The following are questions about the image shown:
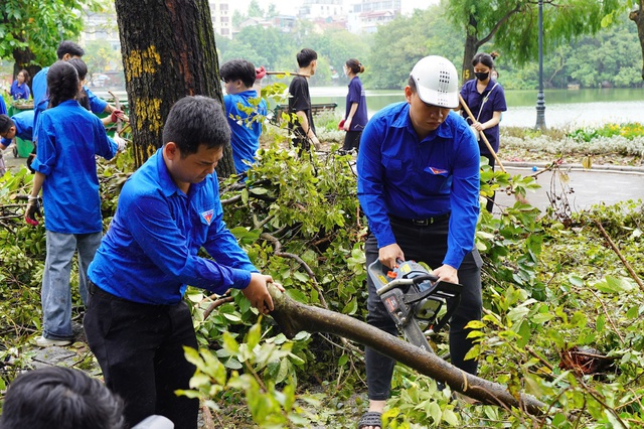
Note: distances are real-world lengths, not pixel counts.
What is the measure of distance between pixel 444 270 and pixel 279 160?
184 centimetres

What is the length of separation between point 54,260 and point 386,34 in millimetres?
61939

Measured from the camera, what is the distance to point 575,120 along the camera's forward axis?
1938cm

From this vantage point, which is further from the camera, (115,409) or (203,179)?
(203,179)

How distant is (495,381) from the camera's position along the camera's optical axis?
3.64 m

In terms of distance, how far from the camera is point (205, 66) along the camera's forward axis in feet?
16.8

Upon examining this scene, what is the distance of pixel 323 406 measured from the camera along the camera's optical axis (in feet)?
13.5

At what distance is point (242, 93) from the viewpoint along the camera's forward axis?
19.8 ft

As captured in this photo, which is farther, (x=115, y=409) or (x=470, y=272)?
(x=470, y=272)

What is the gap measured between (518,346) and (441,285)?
2.21ft

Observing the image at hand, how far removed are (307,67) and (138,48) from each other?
3738 mm

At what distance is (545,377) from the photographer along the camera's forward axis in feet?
10.1

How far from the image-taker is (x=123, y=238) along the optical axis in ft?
9.45

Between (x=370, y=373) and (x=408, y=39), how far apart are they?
59.1m

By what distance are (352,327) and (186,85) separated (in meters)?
2.64

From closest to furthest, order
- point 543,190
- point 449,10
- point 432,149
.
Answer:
1. point 432,149
2. point 543,190
3. point 449,10

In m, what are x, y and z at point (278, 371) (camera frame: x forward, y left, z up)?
(3.86, 0.24, -0.84)

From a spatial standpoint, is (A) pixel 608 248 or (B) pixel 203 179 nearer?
(B) pixel 203 179

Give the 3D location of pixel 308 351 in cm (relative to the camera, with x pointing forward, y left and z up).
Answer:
(425, 8, -81)

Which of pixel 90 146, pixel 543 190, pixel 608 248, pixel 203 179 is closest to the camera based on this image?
pixel 203 179

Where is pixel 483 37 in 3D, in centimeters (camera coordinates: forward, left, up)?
(2211, -498, 544)

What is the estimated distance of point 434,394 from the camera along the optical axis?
3047mm

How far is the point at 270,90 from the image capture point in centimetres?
535
